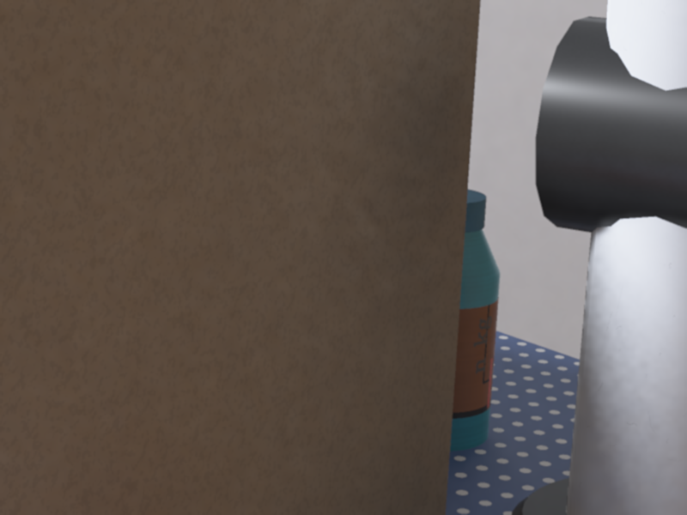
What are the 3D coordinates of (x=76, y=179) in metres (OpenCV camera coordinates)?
(-0.066, -0.019, 0.400)

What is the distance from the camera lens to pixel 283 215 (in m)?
0.48

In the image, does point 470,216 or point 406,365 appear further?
point 470,216

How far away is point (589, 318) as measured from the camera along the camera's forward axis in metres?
0.52

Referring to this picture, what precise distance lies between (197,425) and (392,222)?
0.380ft

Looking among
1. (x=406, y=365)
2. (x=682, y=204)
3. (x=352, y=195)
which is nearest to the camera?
(x=682, y=204)

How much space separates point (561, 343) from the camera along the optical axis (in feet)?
10.89

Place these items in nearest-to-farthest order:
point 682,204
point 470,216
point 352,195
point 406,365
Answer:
point 682,204, point 352,195, point 406,365, point 470,216

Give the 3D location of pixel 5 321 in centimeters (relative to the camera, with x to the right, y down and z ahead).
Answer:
(-8.1, 1.5, 38.7)

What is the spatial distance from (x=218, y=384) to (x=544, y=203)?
12.2 centimetres

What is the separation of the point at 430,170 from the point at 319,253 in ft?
0.24

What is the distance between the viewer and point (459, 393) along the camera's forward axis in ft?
2.26

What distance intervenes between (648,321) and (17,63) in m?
0.23

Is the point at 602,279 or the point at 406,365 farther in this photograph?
the point at 406,365

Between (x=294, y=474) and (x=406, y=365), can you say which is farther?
(x=406, y=365)

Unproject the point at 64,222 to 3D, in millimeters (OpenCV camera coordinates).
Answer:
(-69, -9, 399)

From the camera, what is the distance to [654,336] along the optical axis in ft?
1.66

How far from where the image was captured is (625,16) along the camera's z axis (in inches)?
19.26

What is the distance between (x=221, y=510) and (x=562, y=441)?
0.27 m

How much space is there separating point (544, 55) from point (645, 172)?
2.74 metres

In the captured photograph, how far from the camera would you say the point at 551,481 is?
2.198 ft

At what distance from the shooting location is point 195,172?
442 mm

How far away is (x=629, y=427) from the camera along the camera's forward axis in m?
0.52
